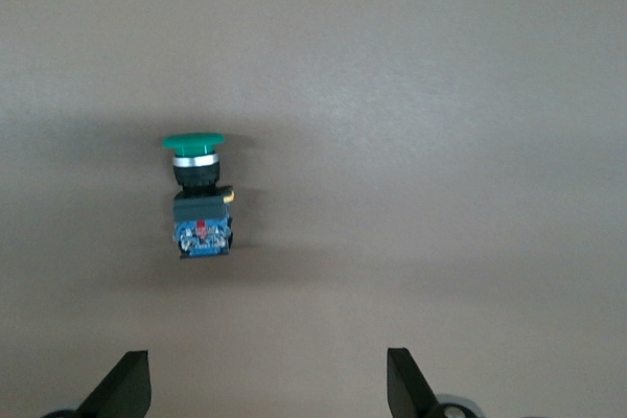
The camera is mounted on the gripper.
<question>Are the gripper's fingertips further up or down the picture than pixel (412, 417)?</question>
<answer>up</answer>
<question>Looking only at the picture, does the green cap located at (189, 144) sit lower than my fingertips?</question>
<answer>no</answer>
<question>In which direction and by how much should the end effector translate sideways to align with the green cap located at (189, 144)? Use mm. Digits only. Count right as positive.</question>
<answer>-52</answer>
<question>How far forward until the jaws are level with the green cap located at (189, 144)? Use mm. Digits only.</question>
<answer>91</answer>
